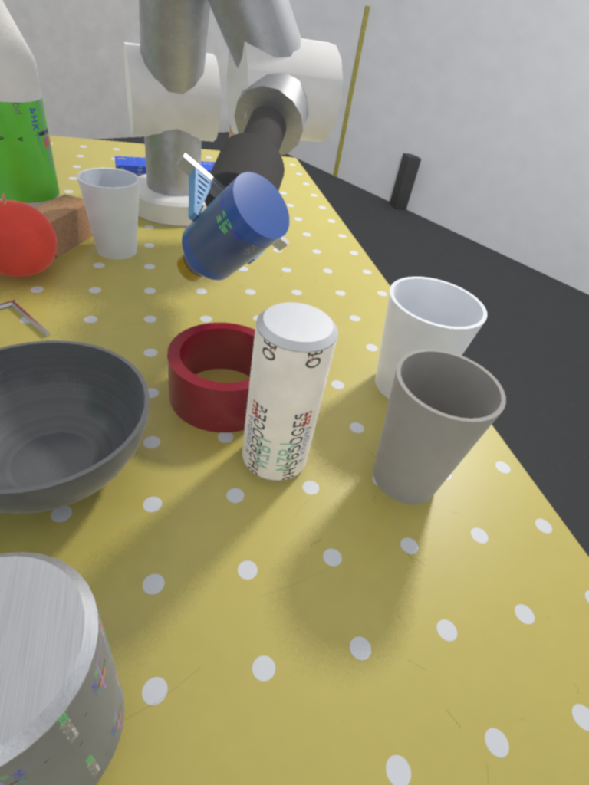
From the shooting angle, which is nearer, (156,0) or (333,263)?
(156,0)

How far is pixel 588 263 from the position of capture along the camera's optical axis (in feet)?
8.328

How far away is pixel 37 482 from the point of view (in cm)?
32.9

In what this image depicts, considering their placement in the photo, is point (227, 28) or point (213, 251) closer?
point (213, 251)

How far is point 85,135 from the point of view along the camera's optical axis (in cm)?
332.1

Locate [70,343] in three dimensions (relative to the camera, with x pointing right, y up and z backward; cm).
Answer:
(-17.3, 3.8, -35.9)

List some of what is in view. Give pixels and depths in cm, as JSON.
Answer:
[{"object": "cup", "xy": [111, 209], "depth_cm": 54.1}]

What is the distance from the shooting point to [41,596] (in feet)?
0.568

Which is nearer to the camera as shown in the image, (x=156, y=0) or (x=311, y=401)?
(x=311, y=401)

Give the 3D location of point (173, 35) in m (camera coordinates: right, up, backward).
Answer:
(-0.137, 0.405, -0.526)

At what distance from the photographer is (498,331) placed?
2.137m

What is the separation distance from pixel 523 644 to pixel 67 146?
103.2 centimetres

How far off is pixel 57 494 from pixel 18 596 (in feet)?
0.352

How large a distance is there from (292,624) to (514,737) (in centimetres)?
13.6

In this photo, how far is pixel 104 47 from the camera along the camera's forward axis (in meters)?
3.101

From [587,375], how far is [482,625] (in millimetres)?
2022

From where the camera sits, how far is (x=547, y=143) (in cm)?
247.3

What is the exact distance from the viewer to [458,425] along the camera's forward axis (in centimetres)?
29.4
